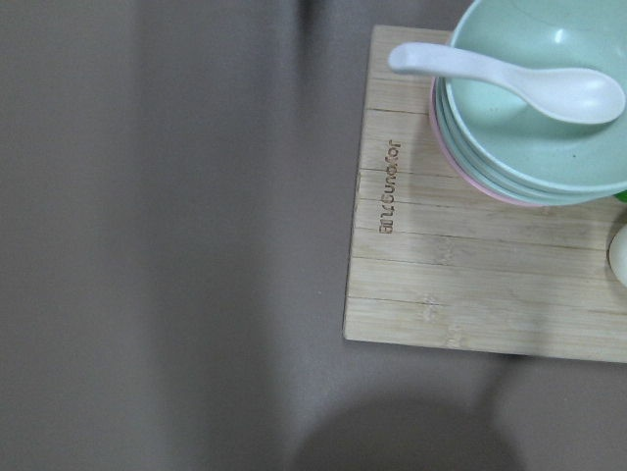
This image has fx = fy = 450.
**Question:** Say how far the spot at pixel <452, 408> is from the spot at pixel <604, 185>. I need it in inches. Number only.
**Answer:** 8.7

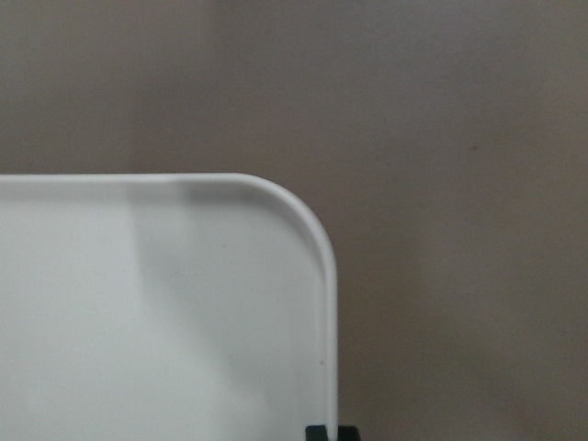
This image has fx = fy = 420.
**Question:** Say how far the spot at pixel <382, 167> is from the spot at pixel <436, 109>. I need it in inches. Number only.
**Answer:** 2.0

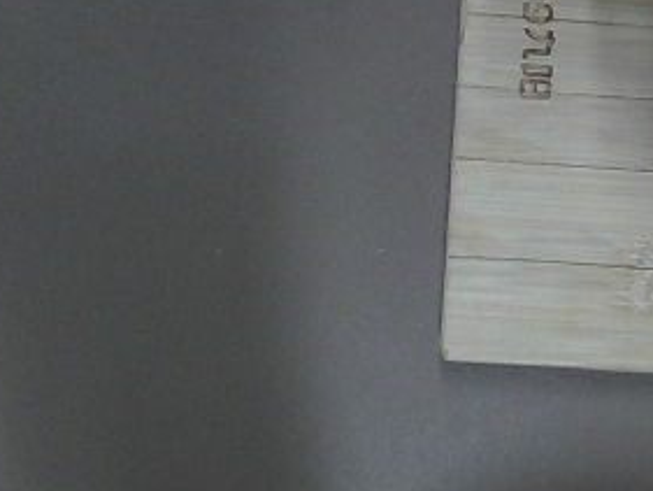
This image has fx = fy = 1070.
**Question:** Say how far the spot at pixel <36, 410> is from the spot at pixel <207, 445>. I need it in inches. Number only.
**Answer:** 2.2

